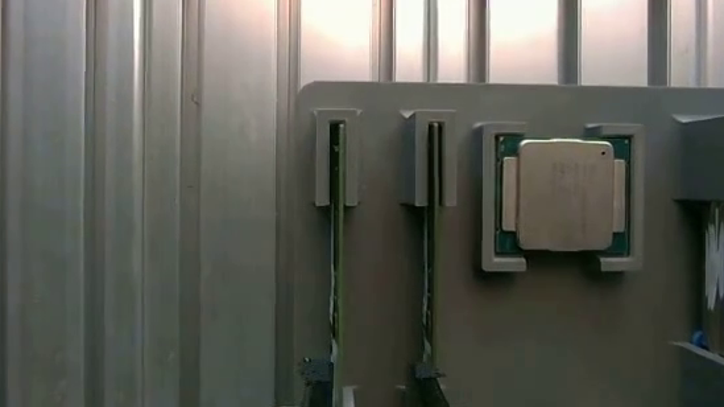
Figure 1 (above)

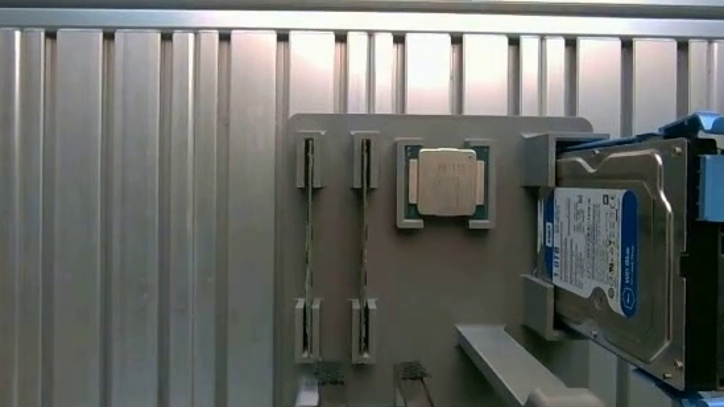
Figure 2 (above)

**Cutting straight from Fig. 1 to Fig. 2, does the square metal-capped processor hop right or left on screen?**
left

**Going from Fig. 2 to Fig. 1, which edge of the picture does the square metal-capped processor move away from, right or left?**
left

